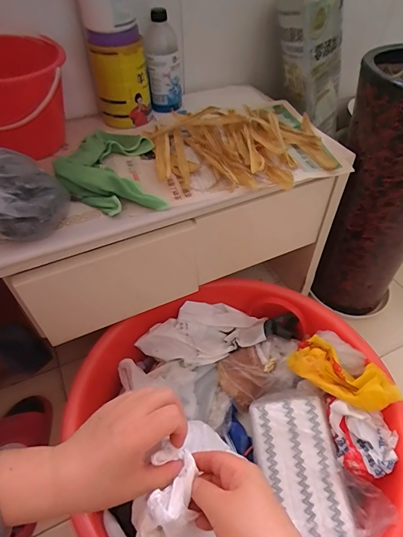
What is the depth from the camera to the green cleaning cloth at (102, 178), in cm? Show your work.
Edge pixels: (53, 164), (169, 206)
Physical span parallel to the image plane ≈ 20.0 cm
Apparent span = √((169 - 53)² + (206 - 164)²) = 123 px
Focal length ≈ 350 px
Depth = focal length × physical span / apparent span = 350 × 20.0 / 123 = 56.9 cm
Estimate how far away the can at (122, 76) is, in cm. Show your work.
Edge pixels: (111, 33), (128, 129)
Physical span parallel to the image plane ≈ 18.5 cm
Apparent span = √((128 - 111)² + (129 - 33)²) = 97 px
Depth = focal length × physical span / apparent span = 350 × 18.5 / 97 = 66.8 cm
